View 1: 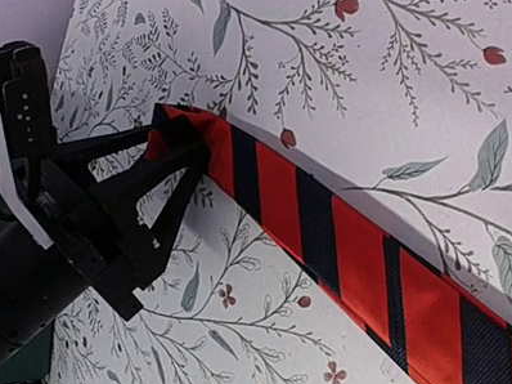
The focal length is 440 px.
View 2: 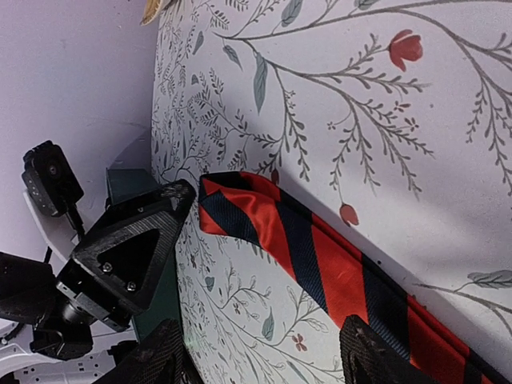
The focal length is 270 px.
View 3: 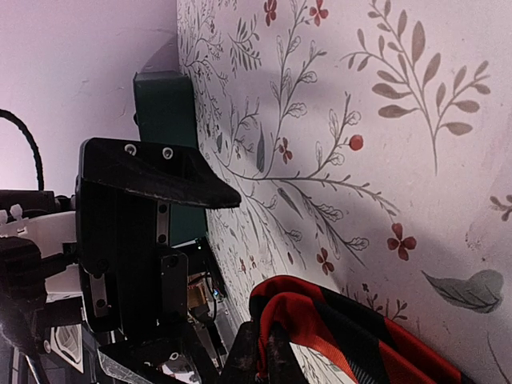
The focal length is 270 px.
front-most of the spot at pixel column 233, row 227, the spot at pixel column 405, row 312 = The spot at pixel column 405, row 312
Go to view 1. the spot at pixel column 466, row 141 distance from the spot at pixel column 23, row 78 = 18.0 centimeters
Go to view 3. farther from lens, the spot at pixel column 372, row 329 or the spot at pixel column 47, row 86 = The spot at pixel column 47, row 86
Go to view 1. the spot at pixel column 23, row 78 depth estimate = 16.2 centimeters
